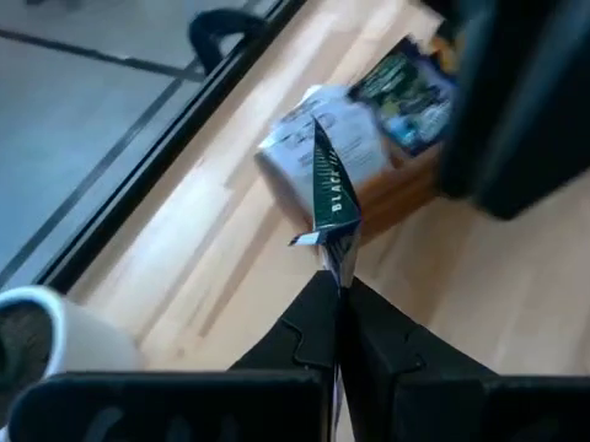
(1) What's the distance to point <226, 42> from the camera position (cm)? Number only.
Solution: 47.5
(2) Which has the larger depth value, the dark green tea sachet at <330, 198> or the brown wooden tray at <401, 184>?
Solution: brown wooden tray
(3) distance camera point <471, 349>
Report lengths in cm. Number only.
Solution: 23.4
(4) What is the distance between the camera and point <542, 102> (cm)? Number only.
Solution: 8.2
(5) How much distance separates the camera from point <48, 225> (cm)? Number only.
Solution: 179.5
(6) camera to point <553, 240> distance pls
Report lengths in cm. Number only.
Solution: 25.5
